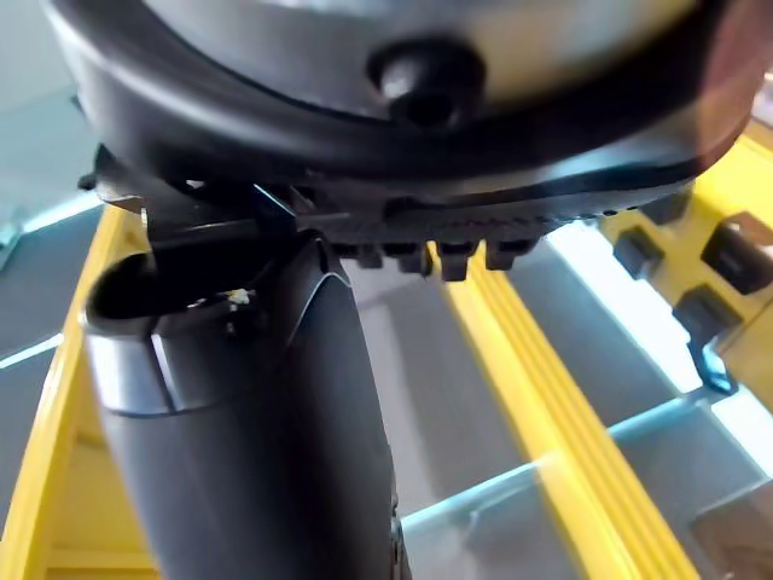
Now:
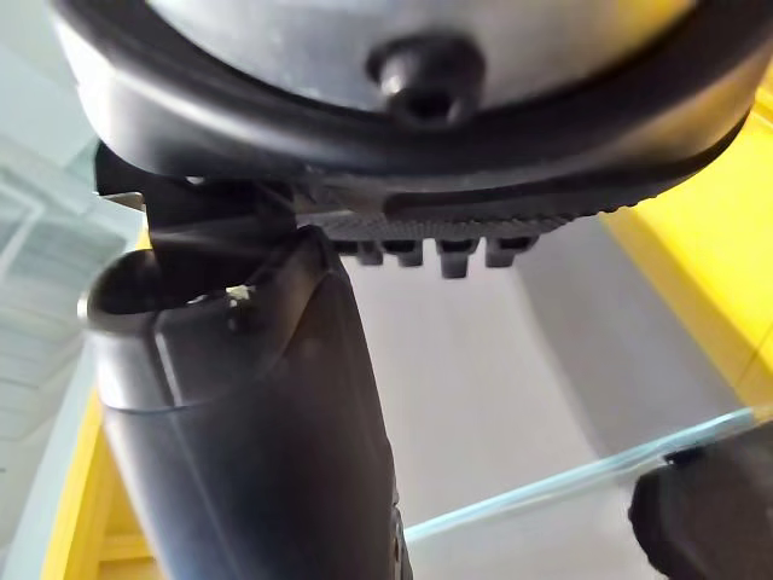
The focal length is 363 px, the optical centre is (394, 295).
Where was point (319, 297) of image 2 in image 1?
on the gripper
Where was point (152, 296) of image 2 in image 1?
on the gripper
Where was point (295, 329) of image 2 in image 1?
on the gripper
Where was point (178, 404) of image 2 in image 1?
moved
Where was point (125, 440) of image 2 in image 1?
on the gripper
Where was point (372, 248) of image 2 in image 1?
on the gripper
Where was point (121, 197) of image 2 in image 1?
on the gripper
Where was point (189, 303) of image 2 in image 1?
on the gripper
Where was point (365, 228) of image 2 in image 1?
on the gripper
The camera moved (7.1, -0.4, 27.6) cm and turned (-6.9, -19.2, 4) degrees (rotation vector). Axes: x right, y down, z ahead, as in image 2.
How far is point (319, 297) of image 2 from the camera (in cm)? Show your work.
Same point in image 1: it moves with the camera, so can't triangulate
Depth by eye ≈ 6.7 cm
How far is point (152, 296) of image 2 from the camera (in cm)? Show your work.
Same point in image 1: it moves with the camera, so can't triangulate
Depth by eye ≈ 6.9 cm
